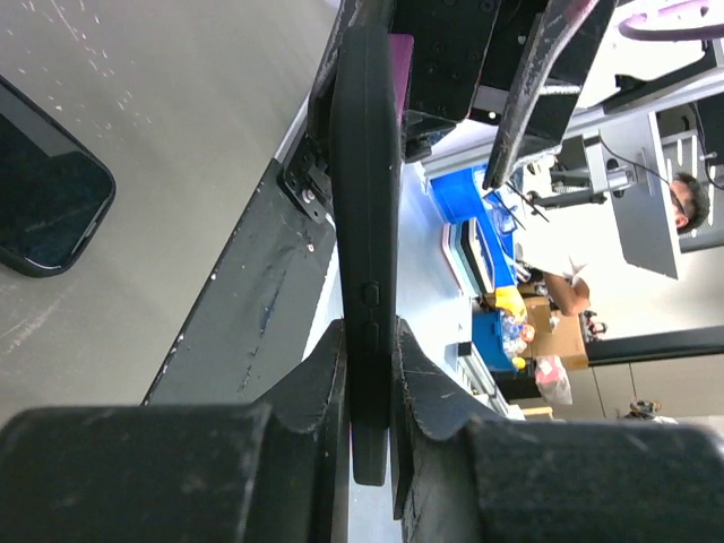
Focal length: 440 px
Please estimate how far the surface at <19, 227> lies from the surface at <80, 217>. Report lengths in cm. Roughly 3.0 cm
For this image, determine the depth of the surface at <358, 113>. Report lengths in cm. Roughly 7.7 cm
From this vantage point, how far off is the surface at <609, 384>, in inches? Roughly 156.6 in
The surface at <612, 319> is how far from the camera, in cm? Roughly 448.0 cm
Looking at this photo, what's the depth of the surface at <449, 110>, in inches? Roughly 7.5 in
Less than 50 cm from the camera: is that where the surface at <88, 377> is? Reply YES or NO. YES
